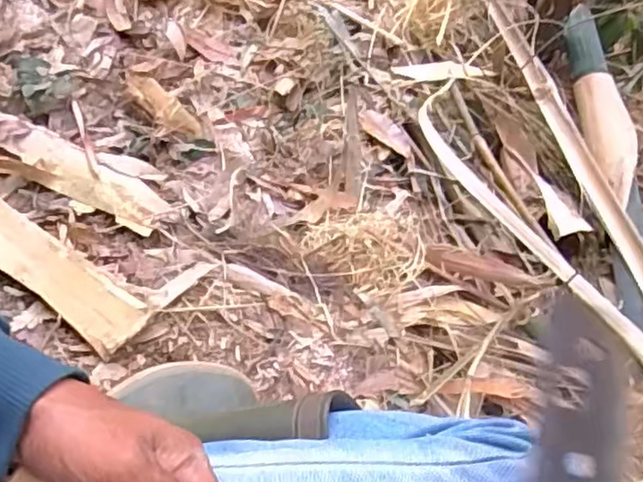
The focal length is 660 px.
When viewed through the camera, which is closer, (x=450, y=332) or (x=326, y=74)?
(x=450, y=332)

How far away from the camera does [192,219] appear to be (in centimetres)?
85.4

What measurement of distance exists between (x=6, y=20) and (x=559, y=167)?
968 millimetres

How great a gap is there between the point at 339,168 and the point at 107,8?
1.642 ft

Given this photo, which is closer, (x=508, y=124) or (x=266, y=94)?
(x=266, y=94)

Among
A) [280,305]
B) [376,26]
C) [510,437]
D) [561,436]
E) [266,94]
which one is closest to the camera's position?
[561,436]

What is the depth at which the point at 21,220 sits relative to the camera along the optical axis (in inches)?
30.52

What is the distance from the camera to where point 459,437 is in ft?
1.23

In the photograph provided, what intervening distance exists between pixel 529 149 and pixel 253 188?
57.1 centimetres

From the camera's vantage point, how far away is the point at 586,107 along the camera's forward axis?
45.86 inches

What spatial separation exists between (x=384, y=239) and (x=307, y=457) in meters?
0.47

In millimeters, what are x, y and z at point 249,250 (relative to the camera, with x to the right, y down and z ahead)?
(-87, 11, 798)

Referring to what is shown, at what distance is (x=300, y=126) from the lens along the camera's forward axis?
3.199ft

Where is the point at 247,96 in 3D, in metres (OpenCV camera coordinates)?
(-0.112, -0.221, 1.012)

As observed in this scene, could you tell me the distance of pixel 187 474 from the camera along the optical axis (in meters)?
0.33

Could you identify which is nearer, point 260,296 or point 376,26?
point 260,296

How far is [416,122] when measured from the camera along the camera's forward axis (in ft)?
3.33

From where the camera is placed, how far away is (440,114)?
3.708 feet

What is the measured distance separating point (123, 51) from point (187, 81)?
4.69 inches

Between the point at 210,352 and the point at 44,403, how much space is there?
1.408ft

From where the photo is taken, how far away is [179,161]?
92.2 cm

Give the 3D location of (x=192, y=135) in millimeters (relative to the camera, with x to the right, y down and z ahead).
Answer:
(-180, -147, 930)

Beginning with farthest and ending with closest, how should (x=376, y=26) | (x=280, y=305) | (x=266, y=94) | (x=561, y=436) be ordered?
1. (x=376, y=26)
2. (x=266, y=94)
3. (x=280, y=305)
4. (x=561, y=436)
